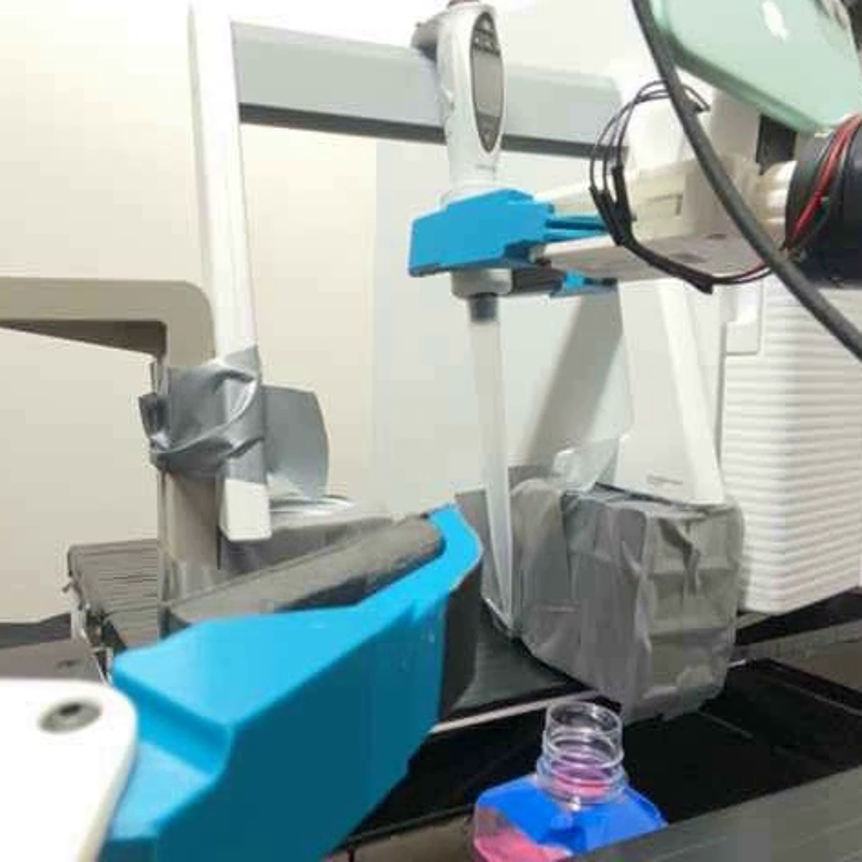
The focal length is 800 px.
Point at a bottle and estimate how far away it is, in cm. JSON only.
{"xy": [578, 806], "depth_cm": 35.4}
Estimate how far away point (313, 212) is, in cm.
117.9
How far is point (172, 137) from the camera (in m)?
1.069
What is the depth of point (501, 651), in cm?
55.6
